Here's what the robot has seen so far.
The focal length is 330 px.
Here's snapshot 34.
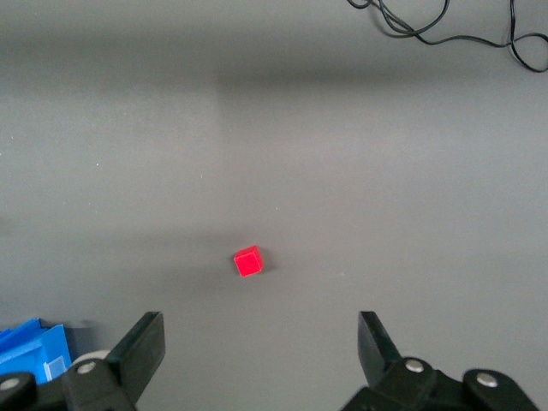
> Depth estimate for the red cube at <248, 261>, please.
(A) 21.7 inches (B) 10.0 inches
A
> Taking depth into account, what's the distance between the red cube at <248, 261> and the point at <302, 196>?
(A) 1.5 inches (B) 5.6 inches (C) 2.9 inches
B
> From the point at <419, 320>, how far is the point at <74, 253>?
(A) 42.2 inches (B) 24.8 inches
B
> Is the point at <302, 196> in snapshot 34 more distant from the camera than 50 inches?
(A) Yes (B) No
B
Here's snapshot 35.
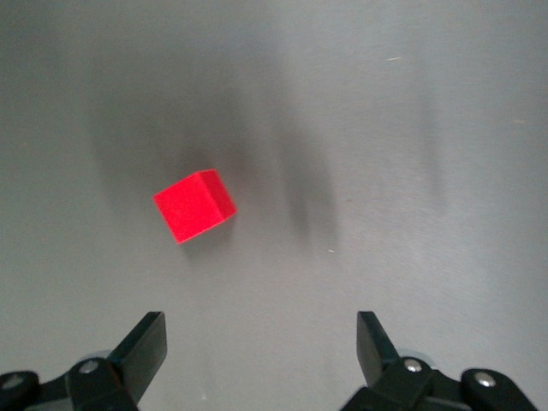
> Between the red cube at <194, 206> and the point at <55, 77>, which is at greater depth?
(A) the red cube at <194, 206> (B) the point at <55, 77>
B
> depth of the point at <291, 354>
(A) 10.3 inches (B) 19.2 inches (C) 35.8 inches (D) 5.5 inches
A
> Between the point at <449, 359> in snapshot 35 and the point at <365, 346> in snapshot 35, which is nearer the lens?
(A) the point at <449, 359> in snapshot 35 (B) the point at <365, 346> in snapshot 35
B
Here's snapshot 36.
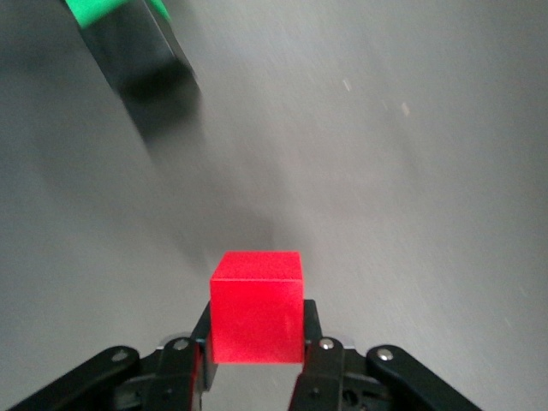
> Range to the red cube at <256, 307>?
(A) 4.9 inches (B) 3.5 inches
A
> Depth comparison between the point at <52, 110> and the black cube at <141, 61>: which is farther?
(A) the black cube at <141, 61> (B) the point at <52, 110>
B
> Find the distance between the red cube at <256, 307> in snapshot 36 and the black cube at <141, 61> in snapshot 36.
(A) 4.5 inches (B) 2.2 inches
A
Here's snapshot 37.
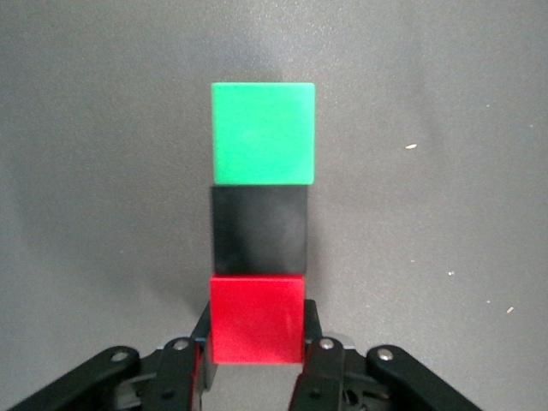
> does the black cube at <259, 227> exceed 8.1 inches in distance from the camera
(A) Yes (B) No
B
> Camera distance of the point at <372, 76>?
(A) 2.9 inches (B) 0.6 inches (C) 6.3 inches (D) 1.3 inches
C
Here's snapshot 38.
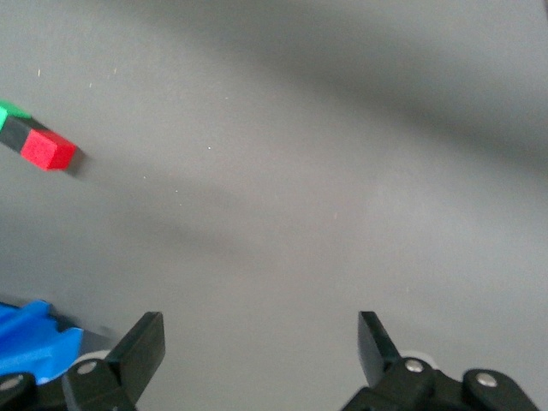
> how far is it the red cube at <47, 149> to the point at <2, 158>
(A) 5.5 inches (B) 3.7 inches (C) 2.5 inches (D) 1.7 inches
B
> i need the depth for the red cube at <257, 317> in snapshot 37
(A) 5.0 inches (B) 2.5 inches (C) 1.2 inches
A
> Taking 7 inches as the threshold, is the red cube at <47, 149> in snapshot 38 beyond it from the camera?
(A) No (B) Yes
B
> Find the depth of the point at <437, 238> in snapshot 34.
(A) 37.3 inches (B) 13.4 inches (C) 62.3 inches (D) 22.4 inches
D
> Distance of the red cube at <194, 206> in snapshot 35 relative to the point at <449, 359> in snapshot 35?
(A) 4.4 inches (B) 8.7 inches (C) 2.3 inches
B
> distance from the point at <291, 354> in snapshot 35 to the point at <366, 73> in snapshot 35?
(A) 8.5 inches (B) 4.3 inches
A
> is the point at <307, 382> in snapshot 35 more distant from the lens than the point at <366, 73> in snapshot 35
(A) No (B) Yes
B
